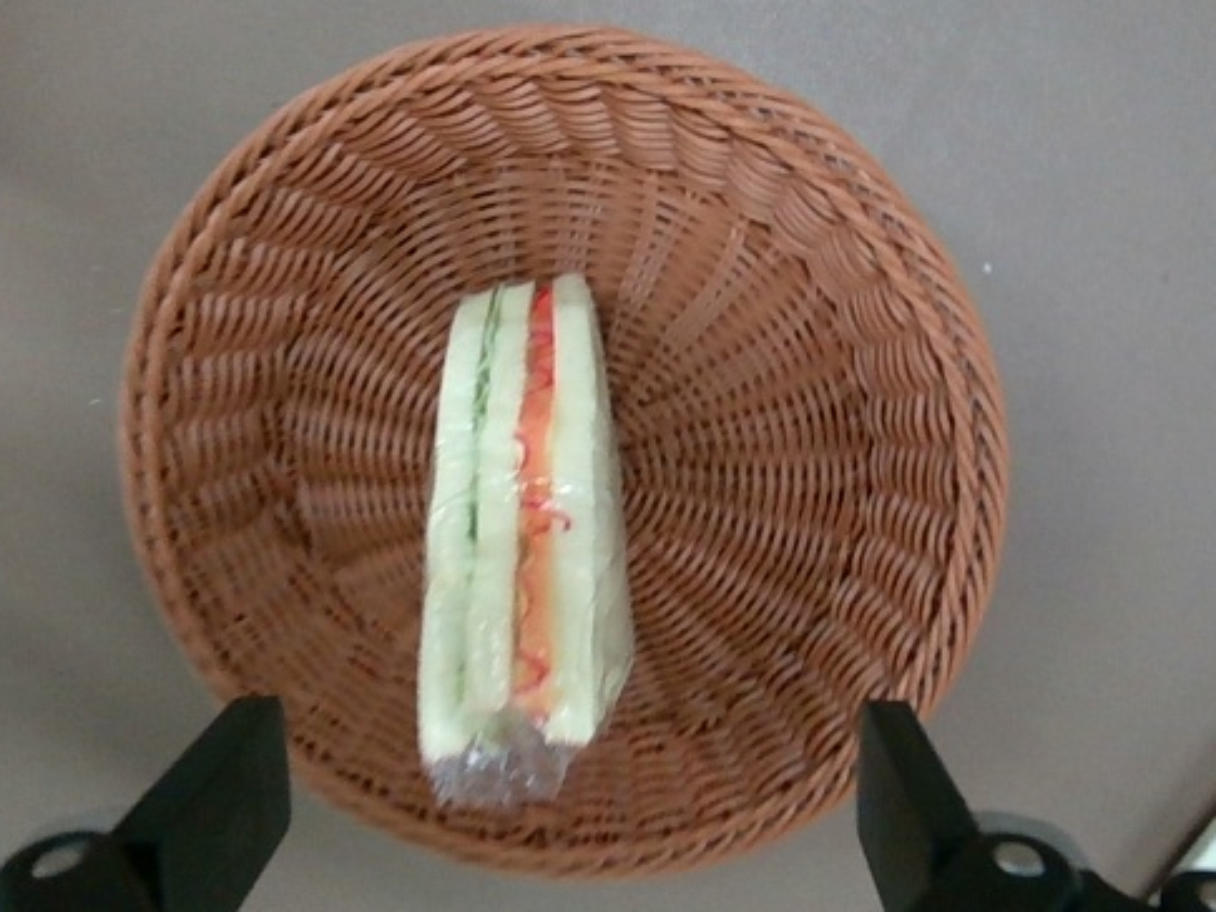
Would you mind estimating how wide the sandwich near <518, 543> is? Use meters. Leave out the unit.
0.058
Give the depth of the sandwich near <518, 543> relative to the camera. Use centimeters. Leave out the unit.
27.2
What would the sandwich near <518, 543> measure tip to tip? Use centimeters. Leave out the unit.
15.6
